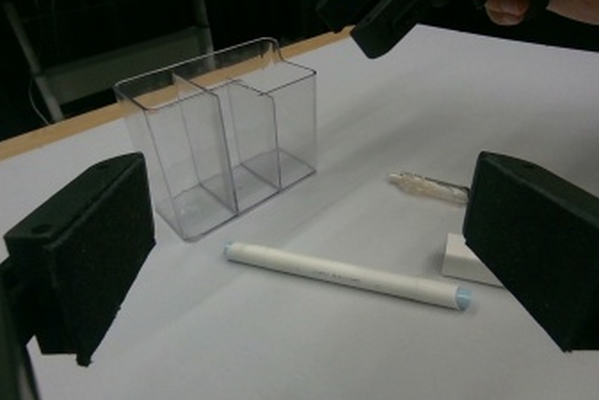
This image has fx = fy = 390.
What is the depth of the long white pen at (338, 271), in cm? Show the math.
Real span ≈ 14.5 cm
Edge pixels: (227, 248), (470, 300)
Span in pixels = sqrt((470 - 227)^2 + (300 - 248)^2) = 249 px
Distance = focal length * real span / span in pixels = 390 * 14.5 / 249 = 22.7 cm
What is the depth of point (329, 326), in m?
0.210
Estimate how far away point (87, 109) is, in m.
1.686
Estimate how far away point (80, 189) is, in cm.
7.9
